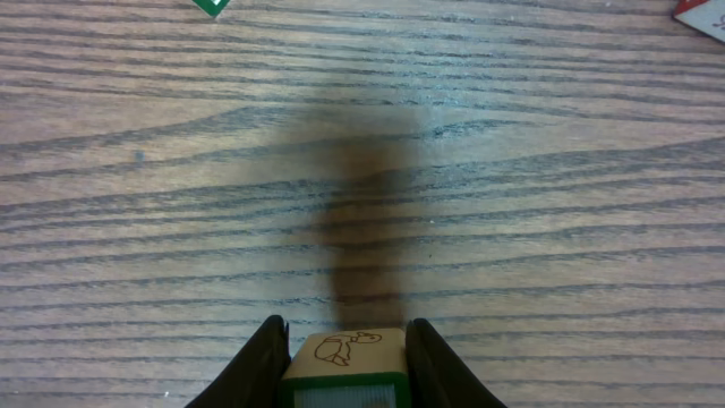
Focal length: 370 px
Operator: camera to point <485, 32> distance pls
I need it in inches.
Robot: 4.6 in
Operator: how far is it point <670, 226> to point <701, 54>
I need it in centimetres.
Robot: 5.5 cm
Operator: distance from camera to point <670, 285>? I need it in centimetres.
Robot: 12.3 cm
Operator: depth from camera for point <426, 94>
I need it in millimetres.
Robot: 119 mm
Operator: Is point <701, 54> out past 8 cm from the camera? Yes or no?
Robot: yes
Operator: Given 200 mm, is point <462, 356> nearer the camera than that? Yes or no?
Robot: yes
